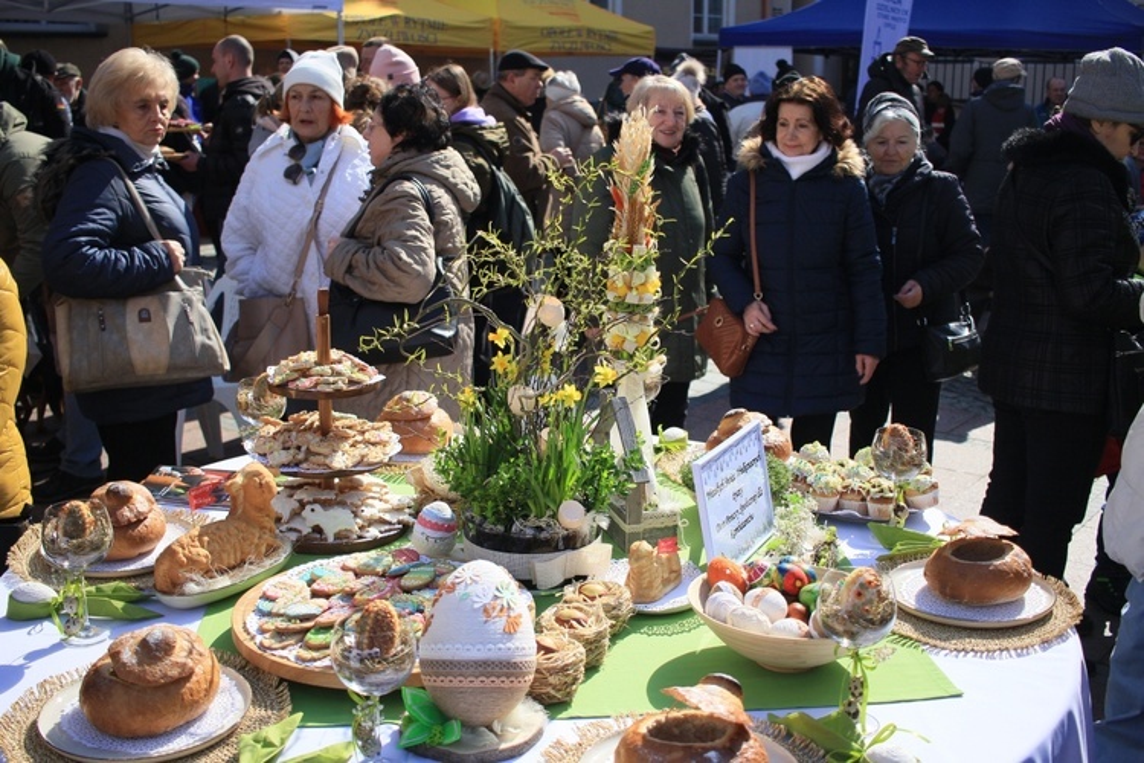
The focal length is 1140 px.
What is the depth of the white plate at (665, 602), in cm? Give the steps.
Endpoints: (606, 573), (697, 576)
True size ≈ 17.8 cm
Size in pixels = √((697 − 606)² + (576 − 573)²) = 91 px
Distance from the camera = focal length × true size / size in pixels = 1140 × 17.8 / 91 = 223.0 cm
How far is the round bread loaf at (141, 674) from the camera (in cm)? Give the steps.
Endpoints: (81, 681), (220, 681)
True size ≈ 20.7 cm
Size in pixels = 220 − 81 = 139 px
Distance from the camera = focal length × true size / size in pixels = 1140 × 20.7 / 139 = 169.8 cm
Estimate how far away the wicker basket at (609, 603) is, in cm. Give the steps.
Endpoints: (565, 588), (622, 629)
True size ≈ 12.9 cm
Size in pixels = √((622 − 565)² + (629 − 588)²) = 70 px
Distance from the camera = focal length × true size / size in pixels = 1140 × 12.9 / 70 = 210.1 cm
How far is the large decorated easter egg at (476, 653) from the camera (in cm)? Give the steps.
Endpoints: (476, 559), (476, 727)
True size ≈ 24.7 cm
Size in pixels = 727 − 559 = 168 px
Distance from the camera = focal length × true size / size in pixels = 1140 × 24.7 / 168 = 167.6 cm
